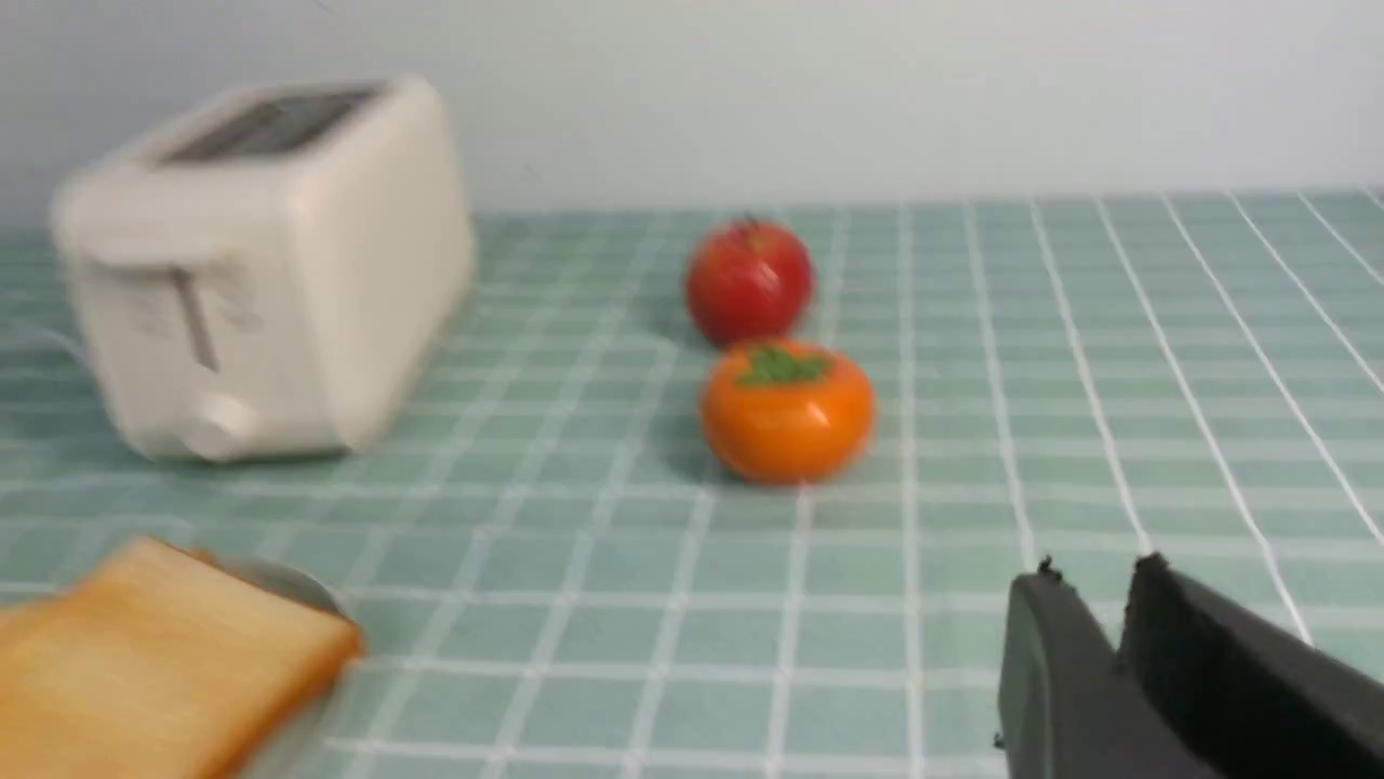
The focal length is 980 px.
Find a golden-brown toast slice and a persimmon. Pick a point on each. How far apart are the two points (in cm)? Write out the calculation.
Golden-brown toast slice: at (165, 663), depth ≈ 33.1 cm
Persimmon: at (790, 393), depth ≈ 44.8 cm
Offset across the image ≈ 23.8 cm
Depth offset = 44.8 − 33.1 = 11.7 cm
Straight-line distance = √(offset across the image² + depth offset²) = √(23.8² + 11.7²) = 26.5 cm
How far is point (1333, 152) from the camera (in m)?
0.717
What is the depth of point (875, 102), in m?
0.748
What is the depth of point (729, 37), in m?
0.736
